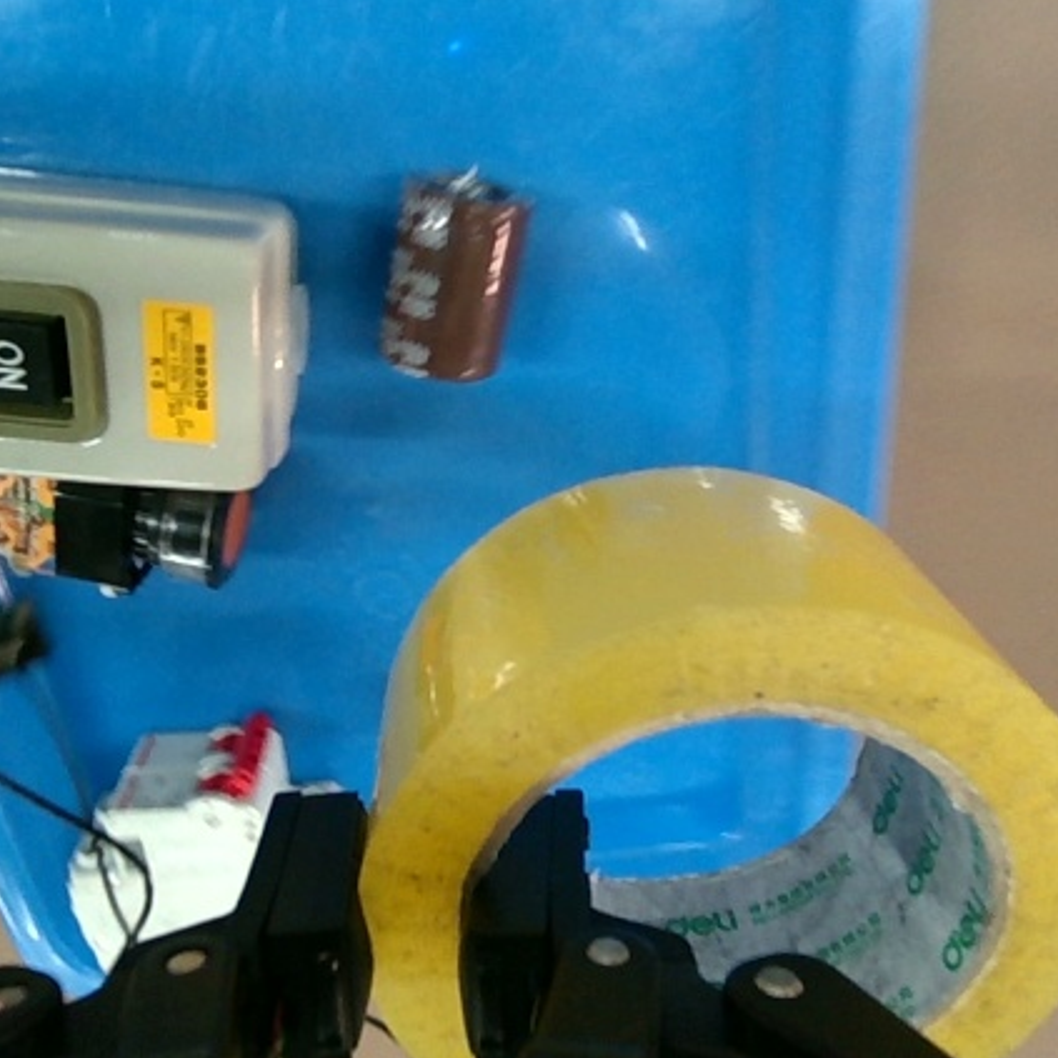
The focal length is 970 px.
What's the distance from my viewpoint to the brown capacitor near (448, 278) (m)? Estimated at 0.216 m.
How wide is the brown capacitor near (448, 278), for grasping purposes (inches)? Probably around 1.1 in.
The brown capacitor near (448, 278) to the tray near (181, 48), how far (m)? That's roughly 0.080 m.
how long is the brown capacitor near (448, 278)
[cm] About 4.8 cm, I think.
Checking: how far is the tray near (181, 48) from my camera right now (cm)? I'd say 21.7 cm.
